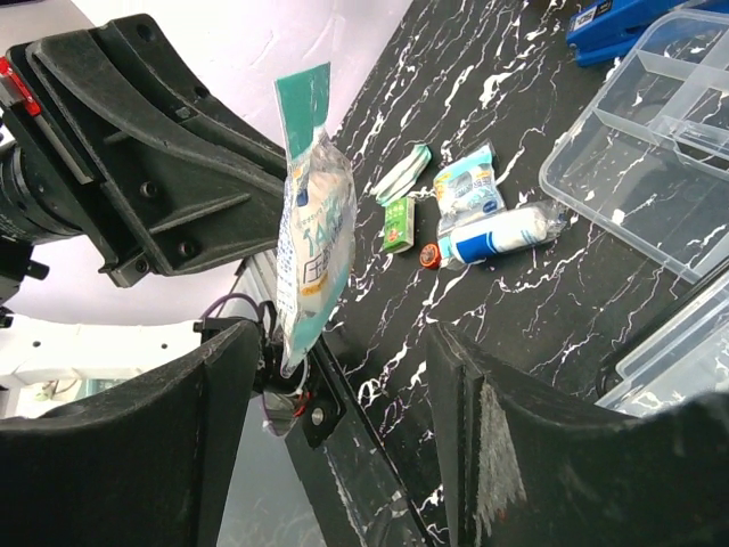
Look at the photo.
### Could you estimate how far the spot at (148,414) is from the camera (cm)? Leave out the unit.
7.0

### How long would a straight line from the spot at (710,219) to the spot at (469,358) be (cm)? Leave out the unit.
28.4

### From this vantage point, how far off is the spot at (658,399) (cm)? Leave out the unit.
28.7

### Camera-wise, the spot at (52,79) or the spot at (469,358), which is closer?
spot at (469,358)

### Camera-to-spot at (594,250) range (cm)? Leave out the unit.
34.7

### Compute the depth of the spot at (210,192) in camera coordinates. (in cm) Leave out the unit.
18.2

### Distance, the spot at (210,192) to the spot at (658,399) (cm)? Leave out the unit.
29.7

